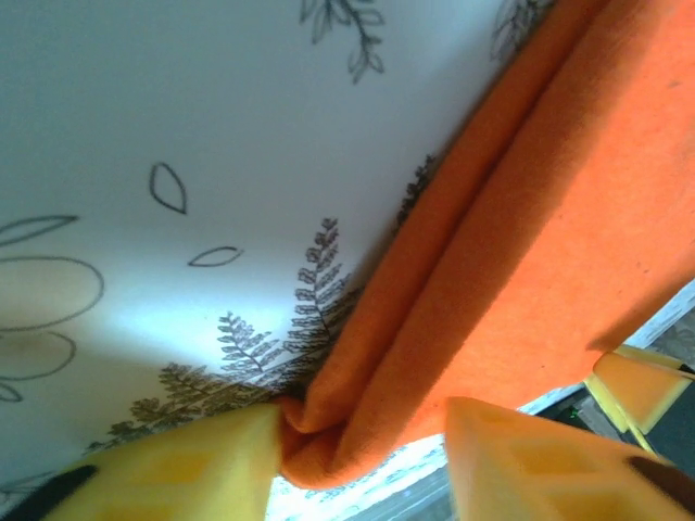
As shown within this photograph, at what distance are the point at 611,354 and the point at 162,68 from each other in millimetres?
267

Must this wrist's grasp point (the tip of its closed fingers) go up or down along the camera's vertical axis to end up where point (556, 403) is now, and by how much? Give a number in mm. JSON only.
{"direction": "down", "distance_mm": 128}

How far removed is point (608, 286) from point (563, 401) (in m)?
0.406

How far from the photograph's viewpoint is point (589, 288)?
0.458 ft

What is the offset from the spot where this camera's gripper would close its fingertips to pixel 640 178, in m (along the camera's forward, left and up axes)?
(0.009, -0.069, 0.055)

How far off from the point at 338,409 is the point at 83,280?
0.057 metres

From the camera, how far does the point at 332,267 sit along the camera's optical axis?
0.070 metres

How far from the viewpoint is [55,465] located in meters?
0.067

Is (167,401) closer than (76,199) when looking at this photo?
No

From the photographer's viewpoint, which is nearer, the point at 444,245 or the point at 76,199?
the point at 76,199

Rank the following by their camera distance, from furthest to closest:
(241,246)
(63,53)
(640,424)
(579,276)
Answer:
(640,424), (579,276), (241,246), (63,53)

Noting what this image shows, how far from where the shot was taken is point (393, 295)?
0.076 metres

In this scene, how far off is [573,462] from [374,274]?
0.046 metres

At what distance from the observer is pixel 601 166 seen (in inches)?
3.46

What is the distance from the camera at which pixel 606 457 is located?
0.064m

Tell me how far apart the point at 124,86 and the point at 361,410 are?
0.228 feet

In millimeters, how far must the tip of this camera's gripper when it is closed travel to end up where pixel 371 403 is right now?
13

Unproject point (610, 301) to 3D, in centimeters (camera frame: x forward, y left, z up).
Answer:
(16.7, -10.4, -1.6)

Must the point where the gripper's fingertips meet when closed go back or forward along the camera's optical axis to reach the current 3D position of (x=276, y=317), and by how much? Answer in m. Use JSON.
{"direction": "back", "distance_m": 0.022}

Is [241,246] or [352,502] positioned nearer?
[241,246]

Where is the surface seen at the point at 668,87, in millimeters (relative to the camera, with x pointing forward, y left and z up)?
(78, -59, 33)

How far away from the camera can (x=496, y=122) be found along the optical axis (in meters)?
0.062

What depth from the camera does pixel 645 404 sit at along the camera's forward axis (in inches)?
8.39

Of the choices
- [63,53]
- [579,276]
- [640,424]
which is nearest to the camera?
[63,53]

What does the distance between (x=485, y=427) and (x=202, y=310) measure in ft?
0.172

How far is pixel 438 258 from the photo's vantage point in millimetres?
73

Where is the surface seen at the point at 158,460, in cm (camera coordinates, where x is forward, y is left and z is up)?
(6.9, 3.2, -3.3)
